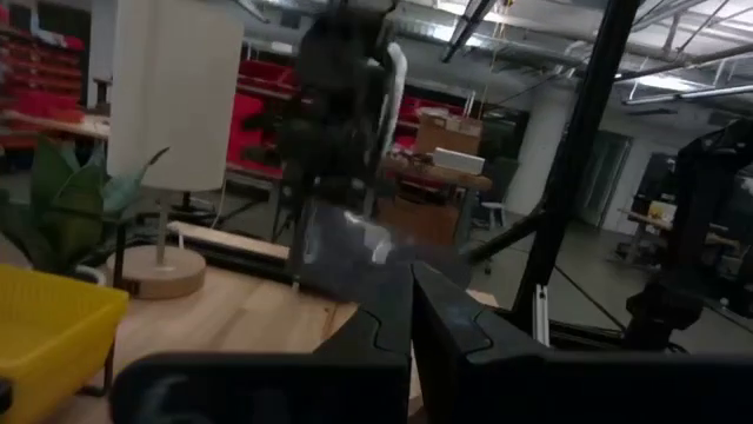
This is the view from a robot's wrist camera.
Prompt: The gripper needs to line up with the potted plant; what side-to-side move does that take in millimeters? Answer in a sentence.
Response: The side offset from the fingertips to the potted plant works out to 335mm left.

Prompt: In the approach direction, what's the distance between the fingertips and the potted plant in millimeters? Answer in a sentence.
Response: Only counting the approach direction, the potted plant is forward of the fingertip plane by 253mm.

